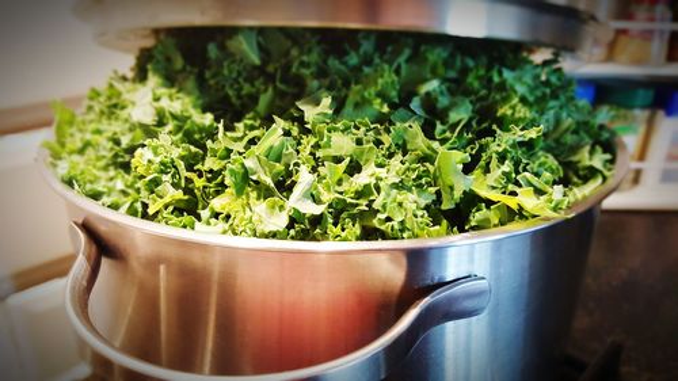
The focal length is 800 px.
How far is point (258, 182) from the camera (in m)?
0.367
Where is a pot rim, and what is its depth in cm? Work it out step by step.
Position in the image: (332, 247)
Endpoints: (68, 202), (617, 186)
Size in pixels = sqrt((617 - 68)^2 + (202 - 186)^2) = 549 px
Actual size: about 24.0 cm
Distance from the camera = focal length * actual size / size in pixels = 800 * 24.0 / 549 = 35.0 cm
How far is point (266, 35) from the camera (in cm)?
47.7
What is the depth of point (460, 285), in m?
0.337
